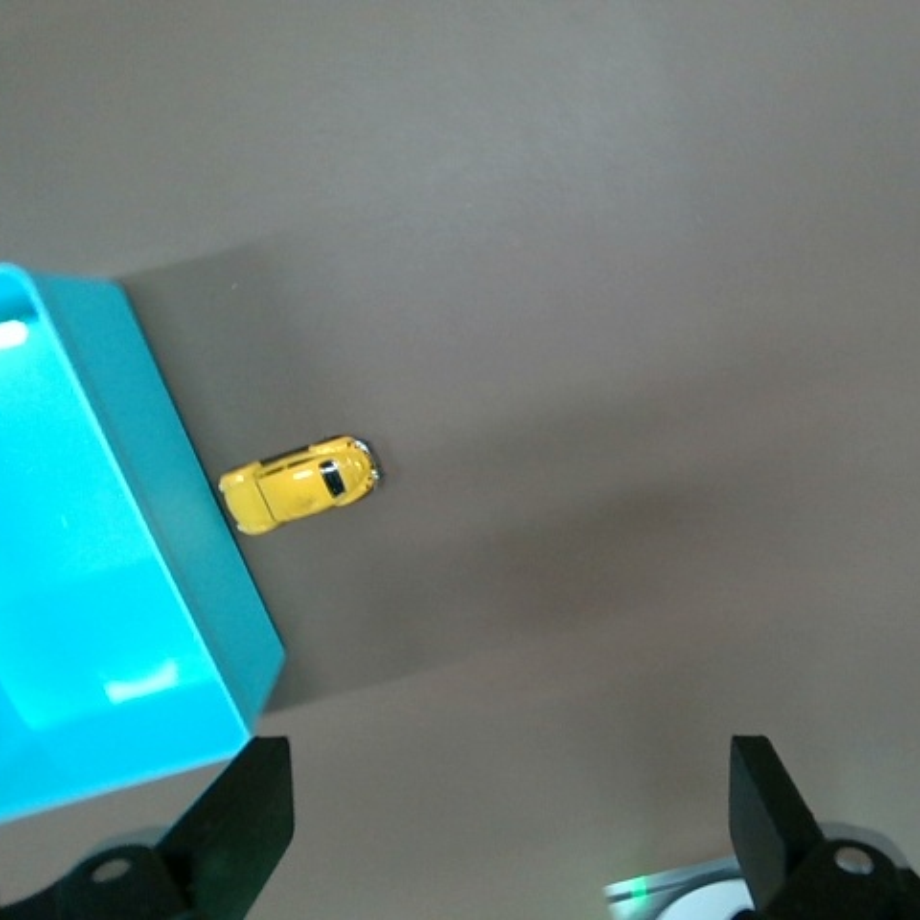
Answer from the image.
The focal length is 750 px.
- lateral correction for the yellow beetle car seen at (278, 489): left
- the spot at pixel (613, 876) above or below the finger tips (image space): below
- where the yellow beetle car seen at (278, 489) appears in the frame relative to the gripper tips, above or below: above
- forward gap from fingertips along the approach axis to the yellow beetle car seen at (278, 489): 33.6 cm
